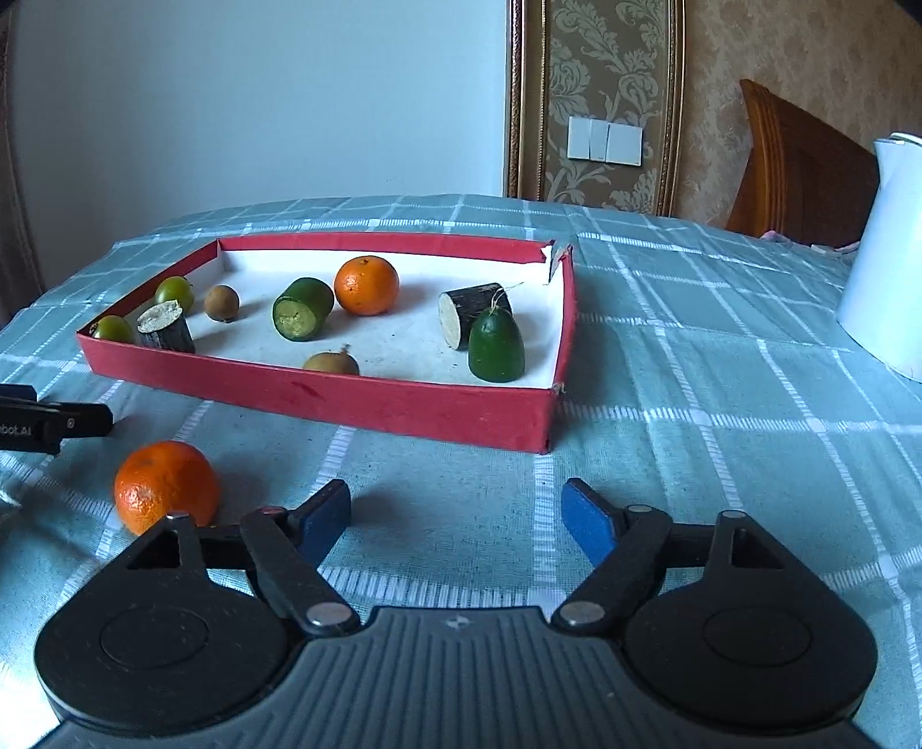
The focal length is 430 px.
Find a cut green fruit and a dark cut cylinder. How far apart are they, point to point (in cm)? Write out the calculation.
Cut green fruit: at (494, 347), depth ≈ 21.2 cm
Dark cut cylinder: at (462, 305), depth ≈ 23.0 cm
Offset in the image plane ≈ 2.9 cm
Depth offset = 23.0 - 21.2 = 1.8 cm
Total distance = sqrt(offset in the image plane^2 + depth offset^2) = sqrt(2.9^2 + 1.8^2) = 3.4 cm
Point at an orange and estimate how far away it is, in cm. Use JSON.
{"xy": [165, 477], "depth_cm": 12.6}
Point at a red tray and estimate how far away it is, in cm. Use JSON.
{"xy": [504, 417], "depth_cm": 17.2}
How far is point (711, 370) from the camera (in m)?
0.239
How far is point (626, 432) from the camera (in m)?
0.193
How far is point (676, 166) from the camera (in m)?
0.784
